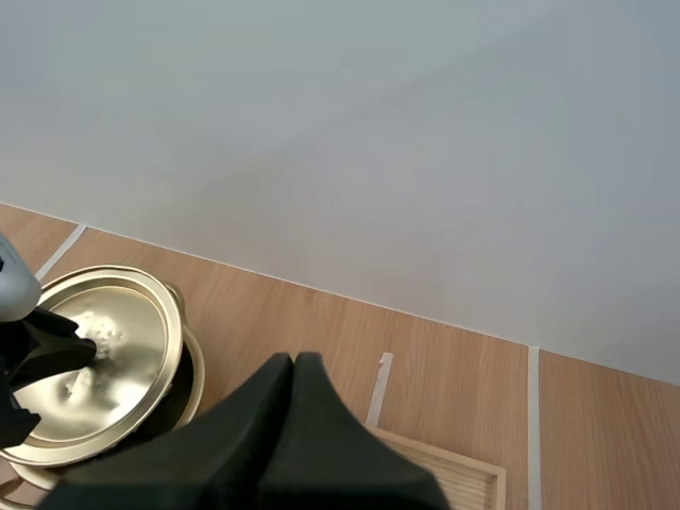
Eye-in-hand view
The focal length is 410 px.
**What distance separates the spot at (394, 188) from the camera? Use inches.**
The spot at (394, 188) sits about 14.3 inches away.

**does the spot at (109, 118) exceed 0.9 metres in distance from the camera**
No.

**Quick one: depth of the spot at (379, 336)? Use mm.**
Estimated at 488 millimetres.

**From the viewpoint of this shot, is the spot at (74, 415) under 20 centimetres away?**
No.

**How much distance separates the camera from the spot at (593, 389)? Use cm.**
Close to 45.6 centimetres.

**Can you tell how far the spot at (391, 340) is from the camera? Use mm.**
The camera is 486 millimetres from the spot at (391, 340).

